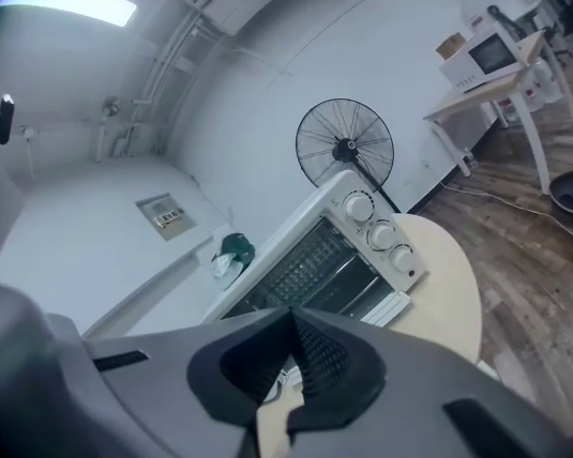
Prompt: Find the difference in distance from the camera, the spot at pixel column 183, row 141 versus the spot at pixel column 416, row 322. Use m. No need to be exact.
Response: 1.7 meters

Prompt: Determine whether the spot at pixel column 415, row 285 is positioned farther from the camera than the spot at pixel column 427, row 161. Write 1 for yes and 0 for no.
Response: 0

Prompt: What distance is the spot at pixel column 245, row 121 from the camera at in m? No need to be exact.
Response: 1.6 meters

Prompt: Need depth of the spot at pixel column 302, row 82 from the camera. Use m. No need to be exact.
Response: 1.3 meters

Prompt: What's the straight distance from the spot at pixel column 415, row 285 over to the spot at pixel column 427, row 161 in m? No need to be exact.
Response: 1.7 meters

